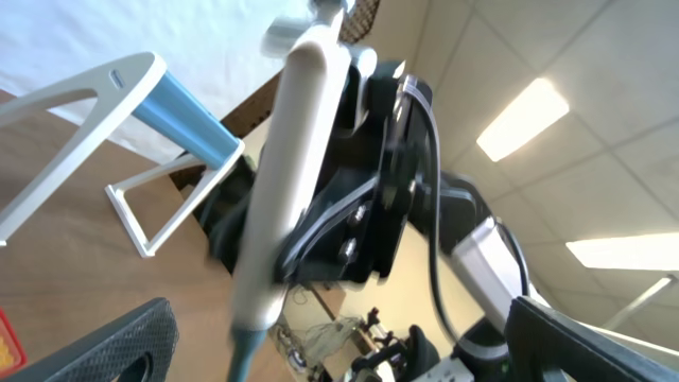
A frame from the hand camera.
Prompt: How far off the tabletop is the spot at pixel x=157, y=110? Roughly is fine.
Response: about 23 cm

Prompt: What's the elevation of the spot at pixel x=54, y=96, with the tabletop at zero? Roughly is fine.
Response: about 15 cm

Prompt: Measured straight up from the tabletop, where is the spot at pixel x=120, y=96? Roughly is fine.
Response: about 22 cm

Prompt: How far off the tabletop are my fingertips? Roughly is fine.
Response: about 32 cm

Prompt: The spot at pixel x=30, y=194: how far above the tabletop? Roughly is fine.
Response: about 8 cm

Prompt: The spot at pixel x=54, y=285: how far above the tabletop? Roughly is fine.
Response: about 0 cm

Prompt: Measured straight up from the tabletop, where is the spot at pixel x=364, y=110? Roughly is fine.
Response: about 38 cm

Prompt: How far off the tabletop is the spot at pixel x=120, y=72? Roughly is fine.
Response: about 23 cm

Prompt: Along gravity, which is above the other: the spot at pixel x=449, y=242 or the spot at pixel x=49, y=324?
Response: the spot at pixel x=449, y=242

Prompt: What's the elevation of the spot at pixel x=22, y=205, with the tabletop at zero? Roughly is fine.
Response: about 6 cm

